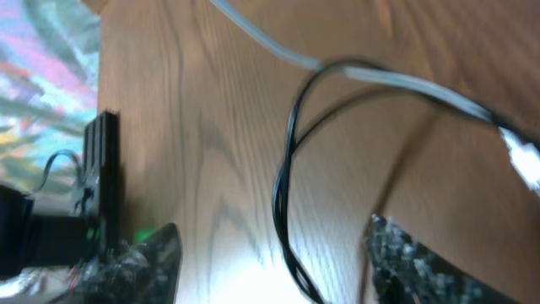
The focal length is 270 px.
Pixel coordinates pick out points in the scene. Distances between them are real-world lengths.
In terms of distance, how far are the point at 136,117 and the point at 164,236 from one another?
387mm

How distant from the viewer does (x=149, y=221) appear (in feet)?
1.099

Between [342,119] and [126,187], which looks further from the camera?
[126,187]

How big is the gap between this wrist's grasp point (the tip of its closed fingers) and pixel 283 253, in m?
0.149

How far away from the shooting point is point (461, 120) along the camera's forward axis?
0.193 meters

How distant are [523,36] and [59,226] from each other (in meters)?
0.463

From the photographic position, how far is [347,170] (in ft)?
0.743

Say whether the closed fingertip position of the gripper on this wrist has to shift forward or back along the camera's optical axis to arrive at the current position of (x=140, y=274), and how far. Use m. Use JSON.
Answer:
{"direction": "back", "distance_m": 0.028}

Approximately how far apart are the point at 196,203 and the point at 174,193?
41 mm

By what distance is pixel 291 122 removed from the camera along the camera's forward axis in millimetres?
269

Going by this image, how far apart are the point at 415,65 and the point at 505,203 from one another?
11.9cm

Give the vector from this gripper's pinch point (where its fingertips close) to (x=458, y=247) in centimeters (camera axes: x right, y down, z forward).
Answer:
(12.3, 2.7, 7.9)

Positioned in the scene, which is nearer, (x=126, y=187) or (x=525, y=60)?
(x=525, y=60)

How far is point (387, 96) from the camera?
0.743 feet

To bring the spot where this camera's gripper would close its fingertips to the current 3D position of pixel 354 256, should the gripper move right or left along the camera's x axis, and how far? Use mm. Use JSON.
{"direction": "right", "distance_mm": 65}

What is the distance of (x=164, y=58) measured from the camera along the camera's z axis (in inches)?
16.95

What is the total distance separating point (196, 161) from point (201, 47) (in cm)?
17.1

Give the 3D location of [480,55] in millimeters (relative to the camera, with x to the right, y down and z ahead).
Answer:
(157, -70, 200)

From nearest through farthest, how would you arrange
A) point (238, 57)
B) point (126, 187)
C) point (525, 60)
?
point (525, 60)
point (238, 57)
point (126, 187)

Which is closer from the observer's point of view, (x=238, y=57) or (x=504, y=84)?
(x=504, y=84)

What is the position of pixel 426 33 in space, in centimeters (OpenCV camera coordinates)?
(13.2, -9.7, 22.5)

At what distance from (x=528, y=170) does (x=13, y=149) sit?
1.332 metres

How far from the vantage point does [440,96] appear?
20.5cm

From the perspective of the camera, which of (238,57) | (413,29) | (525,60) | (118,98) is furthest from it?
(118,98)

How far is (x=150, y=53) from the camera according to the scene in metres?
0.458

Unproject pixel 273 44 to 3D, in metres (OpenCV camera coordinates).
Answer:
(0.007, -0.122, 0.314)

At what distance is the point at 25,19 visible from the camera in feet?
2.079
